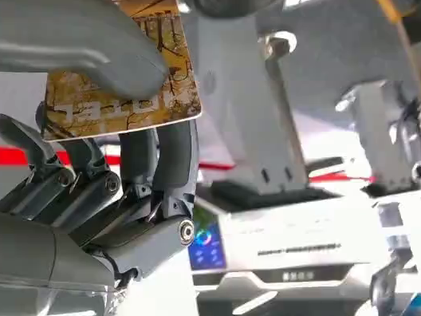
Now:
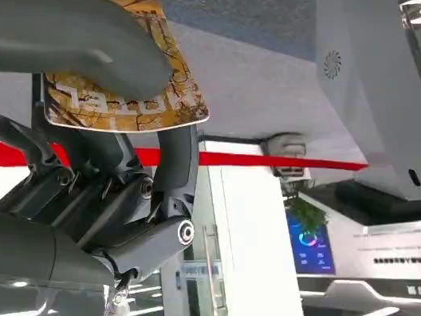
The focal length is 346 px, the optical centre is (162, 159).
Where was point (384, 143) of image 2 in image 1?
[245, 149]
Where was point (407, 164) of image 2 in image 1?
[261, 166]
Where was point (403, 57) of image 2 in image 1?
[261, 81]
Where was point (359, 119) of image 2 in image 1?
[228, 129]
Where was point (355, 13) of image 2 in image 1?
[226, 44]
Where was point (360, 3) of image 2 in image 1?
[230, 36]
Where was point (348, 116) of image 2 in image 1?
[221, 127]
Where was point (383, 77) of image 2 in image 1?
[246, 97]
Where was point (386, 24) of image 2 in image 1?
[249, 54]
